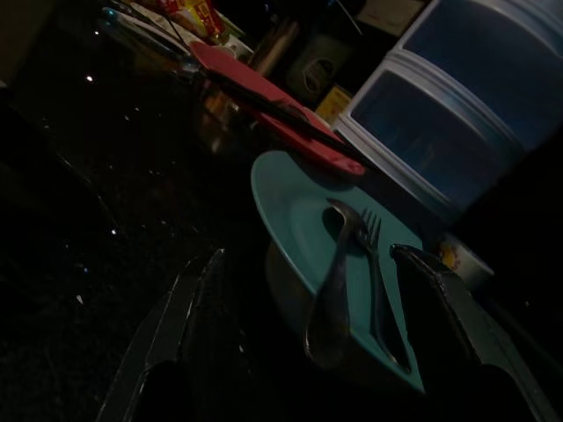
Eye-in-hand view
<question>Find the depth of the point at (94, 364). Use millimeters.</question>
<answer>The camera is 128 millimeters from the point at (94, 364).</answer>
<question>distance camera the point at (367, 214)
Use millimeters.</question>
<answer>317 millimeters or so.</answer>
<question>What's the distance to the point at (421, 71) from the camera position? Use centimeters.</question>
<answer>Roughly 46.3 centimeters.</answer>
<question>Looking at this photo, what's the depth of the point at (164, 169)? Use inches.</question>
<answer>Close to 11.1 inches.</answer>
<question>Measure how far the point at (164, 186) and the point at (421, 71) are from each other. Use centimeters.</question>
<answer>I'd say 37.2 centimeters.</answer>
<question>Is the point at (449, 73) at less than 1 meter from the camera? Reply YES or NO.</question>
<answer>YES</answer>
